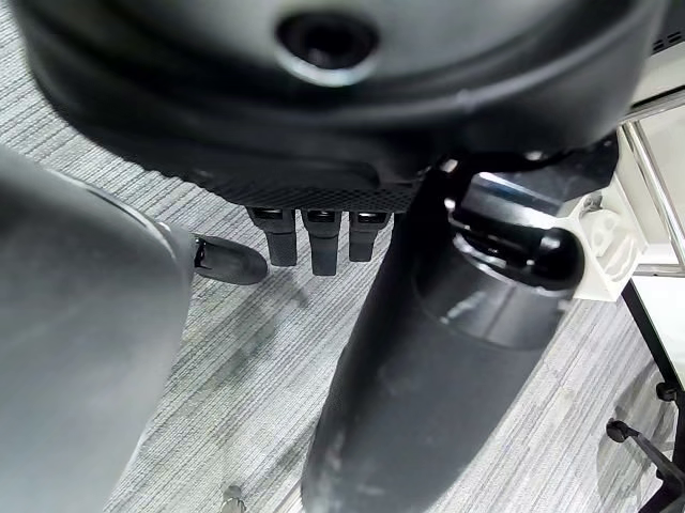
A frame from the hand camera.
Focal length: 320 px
1. how far away is pixel column 475, row 211 from the camera in this shot
(in metres) Return JSON.
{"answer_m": 0.064}
2. Give me the difference in range between pixel column 223, row 326 and pixel column 315, row 200, the first being farther. (in metres) Return JSON.
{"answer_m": 0.476}
3. Can you tell if pixel column 506, row 358 is closer to the camera than pixel column 588, row 398? Return JSON.
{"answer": true}
4. What's the camera's distance to pixel column 77, row 314? (in metres) Return JSON.
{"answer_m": 0.139}
5. Next, the distance between pixel column 77, row 314 and pixel column 475, row 211. (in metres) Return JSON.
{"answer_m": 0.165}
6. the depth at pixel column 546, row 369? (in metres) Return JSON.
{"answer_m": 0.861}
